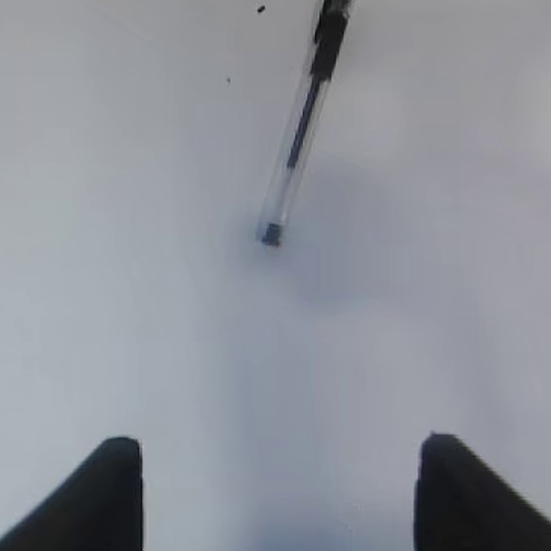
What is the forward (approach-axis) distance from the jaw tips to the pen at column 335, row 11? Answer in a sentence. Answer: The fingertips would come level with the pen at column 335, row 11 after a forward move of 27.1 centimeters.
to point at the pen at column 335, row 11 how must the gripper move in left right and up down
Answer in a sentence. Answer: To aim the arm at the pen at column 335, row 11, jog it 2.8 centimeters right and 7.1 centimeters up.
